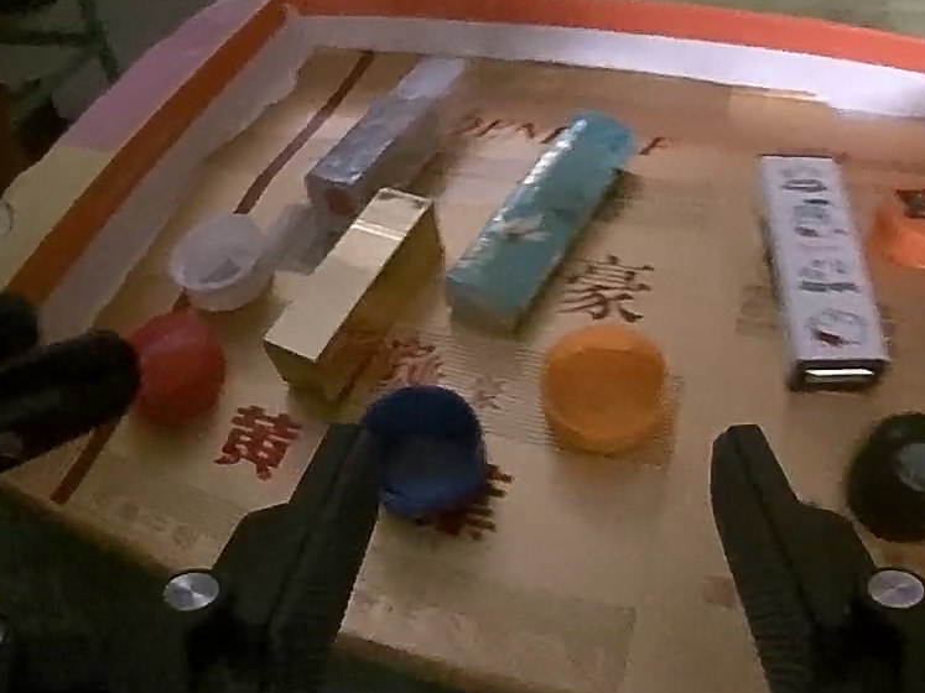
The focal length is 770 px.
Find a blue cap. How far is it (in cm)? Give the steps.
Position in the image: (426, 451)
Endpoints: (410, 387), (444, 511)
Apparent span = √((444 - 410)² + (511 - 387)²) = 129 px
Real span ≈ 3.0 cm
Distance = focal length · real span / apparent span = 770 · 3.0 / 129 = 17.9 cm
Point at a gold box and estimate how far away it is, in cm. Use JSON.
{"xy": [358, 306], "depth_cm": 19.0}
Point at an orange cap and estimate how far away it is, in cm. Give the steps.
Position in the image: (606, 389)
Endpoints: (605, 323), (605, 456)
Apparent span = 456 - 323 = 133 px
Real span ≈ 3.2 cm
Distance = focal length · real span / apparent span = 770 · 3.2 / 133 = 18.5 cm
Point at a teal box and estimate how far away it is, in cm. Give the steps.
Position in the image: (544, 215)
Endpoints: (509, 196), (574, 248)
Apparent span = √((574 - 509)² + (248 - 196)²) = 83 px
Real span ≈ 2.4 cm
Distance = focal length · real span / apparent span = 770 · 2.4 / 83 = 22.3 cm
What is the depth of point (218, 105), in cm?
27.2
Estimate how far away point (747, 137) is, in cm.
25.9
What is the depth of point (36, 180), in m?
0.268
